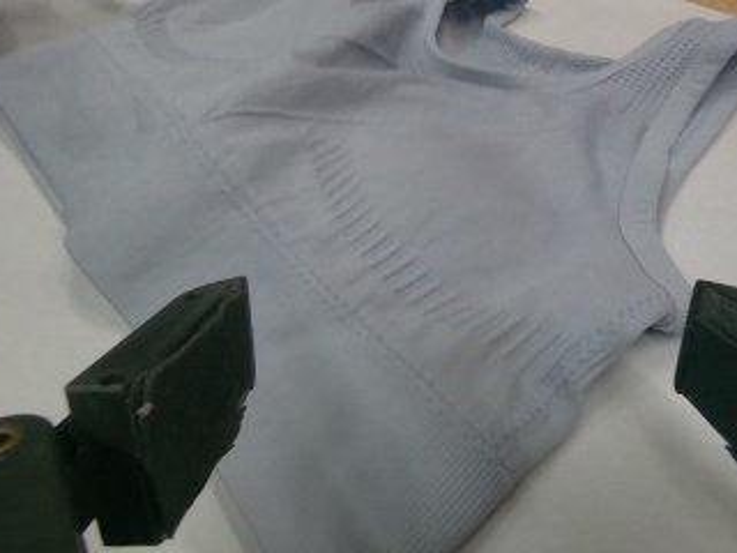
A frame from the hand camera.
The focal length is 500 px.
> Estimate the true distance between the spot at (468, 337) and the spot at (597, 93). Use inches. Leave out the unit.
6.5
> how far the spot at (378, 167) from the spot at (586, 236)
Use inches. Leave out the unit.
3.2
> Need depth of the spot at (104, 97) from the camera. Use inches. Leave out the unit.
9.4
> Okay, the spot at (678, 482) versus the spot at (597, 93): which one's closer to the camera?
spot at (678, 482)
> What distance is the spot at (468, 337) from the camera at? Use inches. Leave out the unit.
5.9
